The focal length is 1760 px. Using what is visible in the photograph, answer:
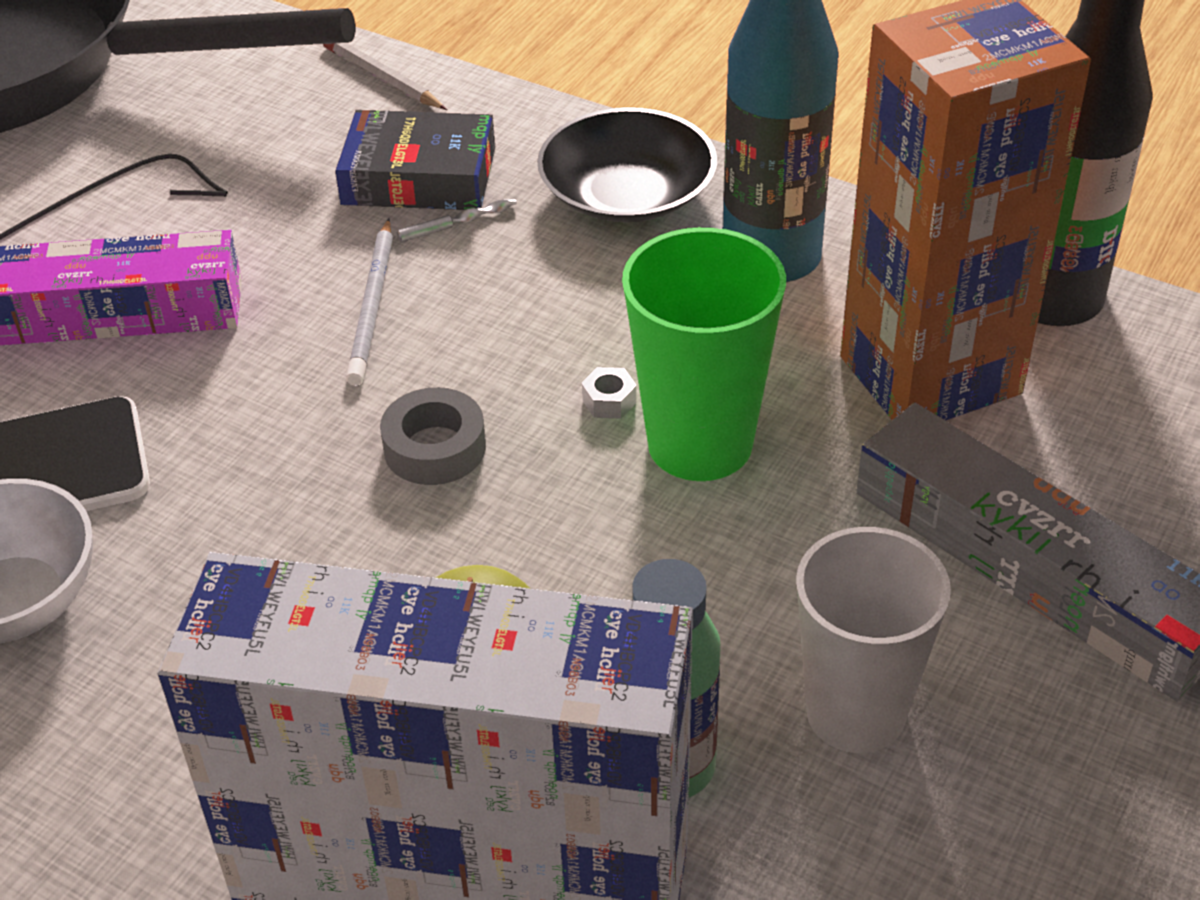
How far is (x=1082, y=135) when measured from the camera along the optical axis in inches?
35.78

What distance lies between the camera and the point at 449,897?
0.711 meters

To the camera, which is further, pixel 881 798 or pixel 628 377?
pixel 628 377

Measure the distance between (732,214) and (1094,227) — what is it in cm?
20.1

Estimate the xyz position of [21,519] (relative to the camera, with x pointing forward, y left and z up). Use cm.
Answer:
(88.8, 29.2, -3.5)

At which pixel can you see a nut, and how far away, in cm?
(609, 401), 94.6 cm

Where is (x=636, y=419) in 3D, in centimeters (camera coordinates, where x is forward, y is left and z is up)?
(95.4, -2.0, 1.7)

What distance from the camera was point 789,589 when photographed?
867 mm

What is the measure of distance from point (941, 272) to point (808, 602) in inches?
8.28

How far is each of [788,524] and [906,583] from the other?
0.416 feet

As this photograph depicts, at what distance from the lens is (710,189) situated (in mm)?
1097

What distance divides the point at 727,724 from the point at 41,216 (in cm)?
56.3

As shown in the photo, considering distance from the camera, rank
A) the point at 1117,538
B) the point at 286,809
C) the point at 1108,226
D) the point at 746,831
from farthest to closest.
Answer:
the point at 1108,226, the point at 1117,538, the point at 746,831, the point at 286,809

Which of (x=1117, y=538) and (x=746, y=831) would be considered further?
(x=1117, y=538)

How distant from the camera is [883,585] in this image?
787mm

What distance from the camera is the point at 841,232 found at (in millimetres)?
1064

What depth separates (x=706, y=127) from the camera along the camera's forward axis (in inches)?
102.13

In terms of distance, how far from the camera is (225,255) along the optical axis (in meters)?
1.002
